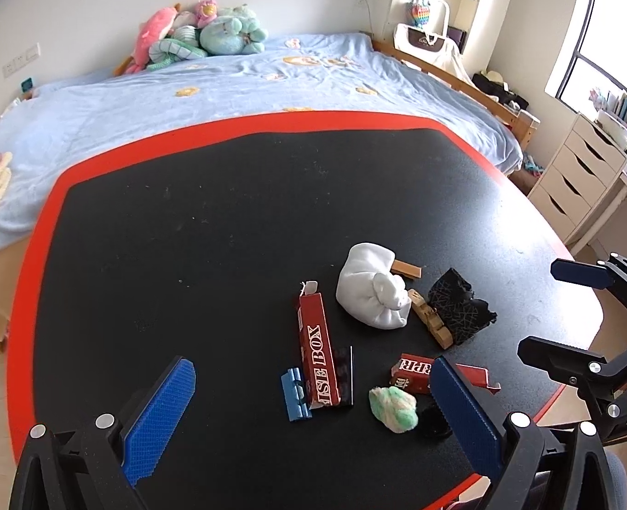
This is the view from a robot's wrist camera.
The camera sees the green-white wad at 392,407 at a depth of 15.7 cm.
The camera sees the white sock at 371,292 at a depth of 19.4 cm.
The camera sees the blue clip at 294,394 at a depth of 15.7 cm.
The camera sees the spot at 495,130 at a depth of 72.7 cm.
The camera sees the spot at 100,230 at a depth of 24.0 cm.
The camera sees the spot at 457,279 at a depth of 20.3 cm.
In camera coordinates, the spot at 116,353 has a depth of 16.9 cm.
